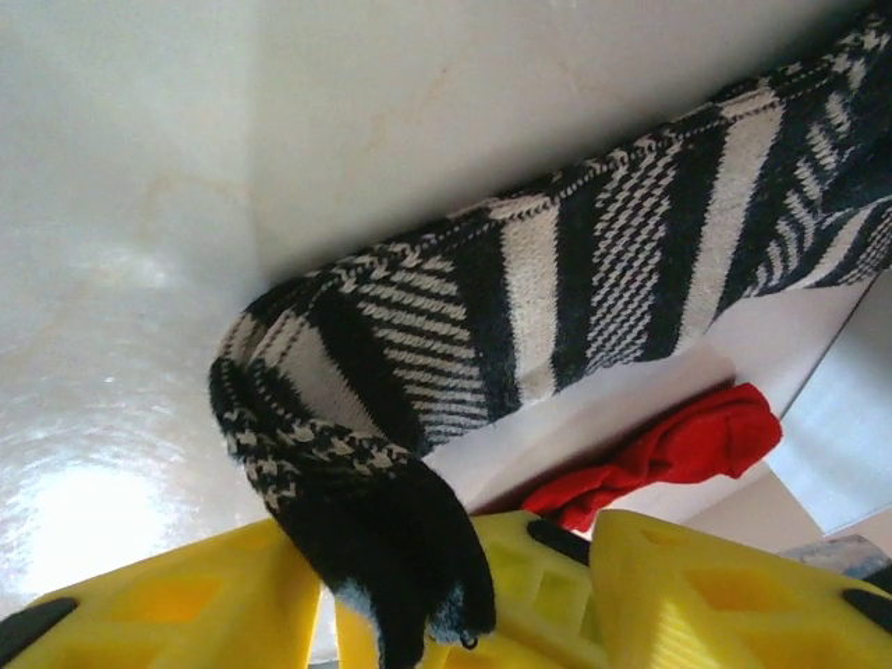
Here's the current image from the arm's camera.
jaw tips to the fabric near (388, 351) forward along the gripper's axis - 2.4cm
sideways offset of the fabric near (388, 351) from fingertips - left 1.3cm
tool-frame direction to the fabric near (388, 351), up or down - up
